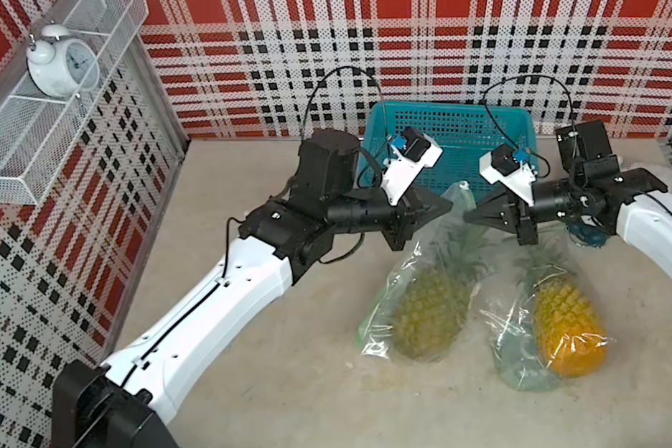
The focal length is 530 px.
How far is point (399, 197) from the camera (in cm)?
64.8
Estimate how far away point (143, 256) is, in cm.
109.0
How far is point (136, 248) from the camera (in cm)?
110.5
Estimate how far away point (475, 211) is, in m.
0.766
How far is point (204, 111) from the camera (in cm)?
121.3
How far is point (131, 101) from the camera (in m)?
1.083
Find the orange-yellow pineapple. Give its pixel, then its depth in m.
(572, 328), 0.826 m
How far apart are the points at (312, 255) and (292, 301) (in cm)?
43.5
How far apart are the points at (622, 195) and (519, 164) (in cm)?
13.5
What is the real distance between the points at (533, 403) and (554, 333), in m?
0.129
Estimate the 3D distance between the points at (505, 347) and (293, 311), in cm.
38.1
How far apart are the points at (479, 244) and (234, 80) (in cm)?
66.9
